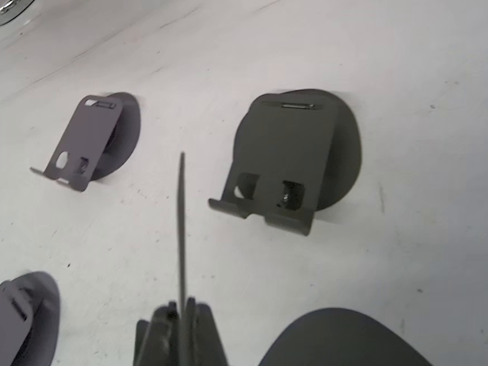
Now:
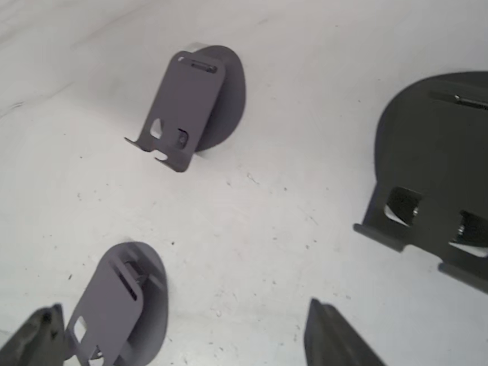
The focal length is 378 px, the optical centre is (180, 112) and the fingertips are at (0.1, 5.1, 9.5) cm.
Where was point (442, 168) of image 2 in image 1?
[271, 152]
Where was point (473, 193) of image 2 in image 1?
[289, 166]
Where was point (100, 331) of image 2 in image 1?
out of view
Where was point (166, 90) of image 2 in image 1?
[73, 128]
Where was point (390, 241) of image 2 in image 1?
[236, 211]
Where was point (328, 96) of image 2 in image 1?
[201, 119]
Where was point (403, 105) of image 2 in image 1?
[248, 113]
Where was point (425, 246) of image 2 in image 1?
[261, 211]
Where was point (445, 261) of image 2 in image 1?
[270, 214]
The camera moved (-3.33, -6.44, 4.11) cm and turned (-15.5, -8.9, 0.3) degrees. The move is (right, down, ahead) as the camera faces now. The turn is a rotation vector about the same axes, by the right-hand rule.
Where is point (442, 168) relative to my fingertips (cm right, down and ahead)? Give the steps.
In image 1: (271, 152)
Lens distortion: small
Corrected for the turn = (271, 152) rotated by (15.5, 8.9, -0.3) degrees = (337, 48)
Parallax in y = 48 - 168 = -120 px
Pixels from centre = 48 - 112 = -64 px
Depth = (focal length * move down - pixels from centre * move ahead) / parallax = (378 * (-6.44) - (-64) * 4.11) / (-120) = (-2434.32 - (-263.04)) / (-120) = -2171.28 / (-120) = 18.1 cm
Right of the camera ≈ 12.6 cm
Down from the camera ≈ 2.5 cm
From the fingertips = (right, down, depth) - fingertips = (12.6, 2.5, 18.1) - (0.1, 5.1, 9.5) = (12.5, -2.6, 8.6) cm
Between the fingers? no
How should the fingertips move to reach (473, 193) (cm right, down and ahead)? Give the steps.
In image 1: (289, 166)
Lens distortion: small
Corrected for the turn = (289, 166) rotated by (15.5, 8.9, -0.3) degrees = (356, 62)
Parallax in y = 62 - 193 = -131 px
Pixels from centre = 62 - 112 = -50 px
Depth = (focal length * move down - pixels from centre * move ahead) / parallax = (378 * (-6.44) - (-50) * 4.11) / (-131) = (-2434.32 - (-205.5)) / (-131) = -2228.82 / (-131) = 17.0 cm
Right of the camera ≈ 13.2 cm
Down from the camera ≈ 3.4 cm
From the fingertips = (right, down, depth) - fingertips = (13.2, 3.4, 17.0) - (0.1, 5.1, 9.5) = (13.1, -1.7, 7.5) cm
Between the fingers? no
